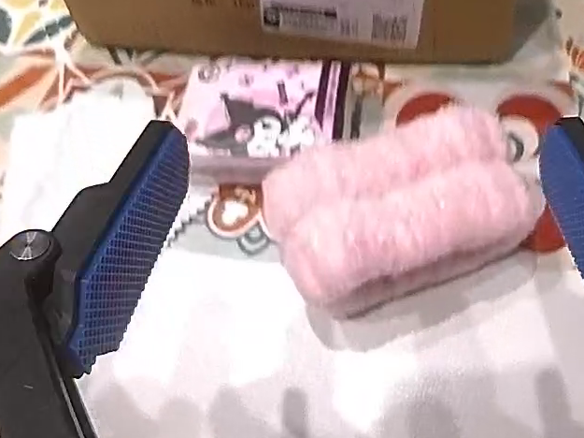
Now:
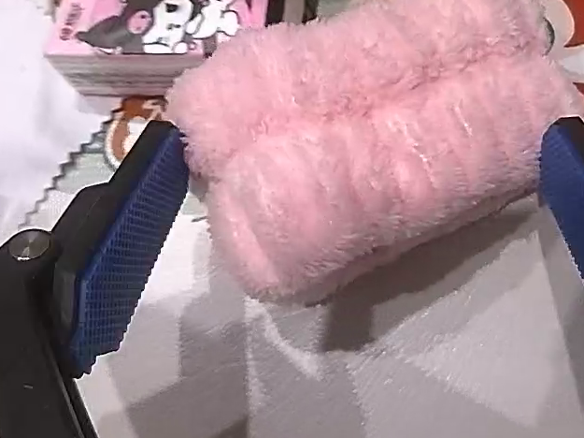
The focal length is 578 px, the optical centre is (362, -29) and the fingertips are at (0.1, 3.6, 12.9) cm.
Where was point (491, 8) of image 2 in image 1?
[463, 132]
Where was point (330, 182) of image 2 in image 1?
[351, 234]
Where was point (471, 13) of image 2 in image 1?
[450, 135]
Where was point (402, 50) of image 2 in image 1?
[403, 156]
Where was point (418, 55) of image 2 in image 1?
[413, 160]
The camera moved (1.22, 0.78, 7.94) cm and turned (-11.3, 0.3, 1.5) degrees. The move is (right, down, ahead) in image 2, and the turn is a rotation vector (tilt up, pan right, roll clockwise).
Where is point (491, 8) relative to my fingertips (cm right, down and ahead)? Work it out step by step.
Same point in image 1: (463, 132)
Lens distortion: too large to triangulate
Depth by eye: about 11.7 cm
Right of the camera = (x - centre x) * depth / focal length = (491 - 362) * 11.7 / 578 = 2.6 cm
Down from the camera = (y - centre y) * depth / focal length = (8 - (-29)) * 11.7 / 578 = 0.7 cm
From the fingertips = (right, down, depth) - fingertips = (2.6, 0.7, 11.7) - (0.1, 3.6, 12.9) = (2.5, -2.9, -1.2) cm
Would the fingertips close on that exact spot? no
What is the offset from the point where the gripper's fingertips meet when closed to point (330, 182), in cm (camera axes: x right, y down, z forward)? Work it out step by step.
Same point in image 1: (351, 234)
Lens distortion: too large to triangulate
Depth by eye: about 9.7 cm
Right of the camera: about -0.6 cm
Down from the camera: about 3.7 cm
From the fingertips = (right, down, depth) - fingertips = (-0.6, 3.7, 9.7) - (0.1, 3.6, 12.9) = (-0.7, 0.1, -3.2) cm
Would the fingertips close on that exact spot? maybe
